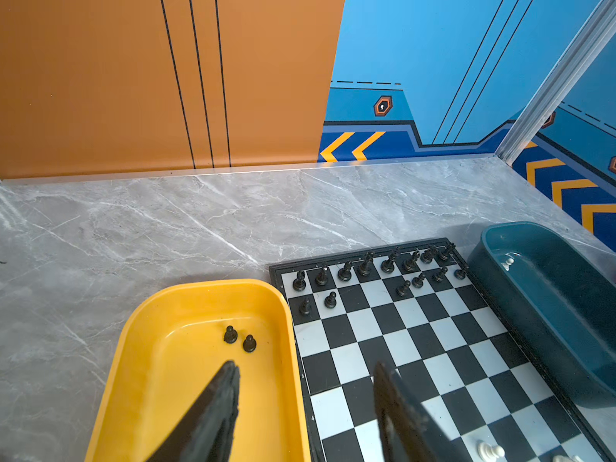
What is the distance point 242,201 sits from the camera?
0.476 metres

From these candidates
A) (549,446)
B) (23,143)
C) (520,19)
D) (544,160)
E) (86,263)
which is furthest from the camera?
(544,160)

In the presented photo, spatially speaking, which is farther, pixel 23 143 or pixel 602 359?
pixel 23 143

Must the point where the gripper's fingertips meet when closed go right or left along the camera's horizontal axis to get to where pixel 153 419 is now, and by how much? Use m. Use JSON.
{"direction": "left", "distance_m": 0.152}

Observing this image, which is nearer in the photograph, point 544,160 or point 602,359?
point 602,359

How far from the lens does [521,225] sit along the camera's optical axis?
445 millimetres

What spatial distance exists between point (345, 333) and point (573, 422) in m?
0.266

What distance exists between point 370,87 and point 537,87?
47.7 centimetres

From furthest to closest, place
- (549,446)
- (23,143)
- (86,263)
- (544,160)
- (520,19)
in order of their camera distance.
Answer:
1. (544,160)
2. (520,19)
3. (23,143)
4. (86,263)
5. (549,446)

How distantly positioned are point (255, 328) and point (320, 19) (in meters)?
0.462

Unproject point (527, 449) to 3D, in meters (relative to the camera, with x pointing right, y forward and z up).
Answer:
(0.228, 0.274, -0.212)

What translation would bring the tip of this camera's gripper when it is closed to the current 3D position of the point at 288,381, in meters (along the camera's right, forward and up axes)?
(-0.019, 0.169, -0.092)

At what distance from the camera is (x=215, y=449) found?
0.075 meters

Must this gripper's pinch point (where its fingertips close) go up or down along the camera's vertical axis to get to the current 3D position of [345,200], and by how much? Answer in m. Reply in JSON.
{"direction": "up", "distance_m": 0.107}

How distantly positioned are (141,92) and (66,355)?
37.2 cm

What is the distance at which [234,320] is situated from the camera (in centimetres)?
32.9

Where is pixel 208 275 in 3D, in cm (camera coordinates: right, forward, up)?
(-14.3, 37.2, -5.9)

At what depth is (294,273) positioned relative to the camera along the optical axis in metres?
0.368

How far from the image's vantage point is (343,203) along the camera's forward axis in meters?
0.513

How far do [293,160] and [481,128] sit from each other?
530 millimetres

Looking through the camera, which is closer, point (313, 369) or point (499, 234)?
point (313, 369)

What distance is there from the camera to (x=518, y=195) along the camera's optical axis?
621 mm

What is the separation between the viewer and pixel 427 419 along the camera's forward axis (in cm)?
6.7

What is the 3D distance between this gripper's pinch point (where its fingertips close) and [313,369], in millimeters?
220

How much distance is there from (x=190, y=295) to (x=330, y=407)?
18.8 centimetres

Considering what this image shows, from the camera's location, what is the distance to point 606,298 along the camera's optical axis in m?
0.385

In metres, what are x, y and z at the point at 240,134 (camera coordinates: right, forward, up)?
(-0.138, 0.526, 0.185)
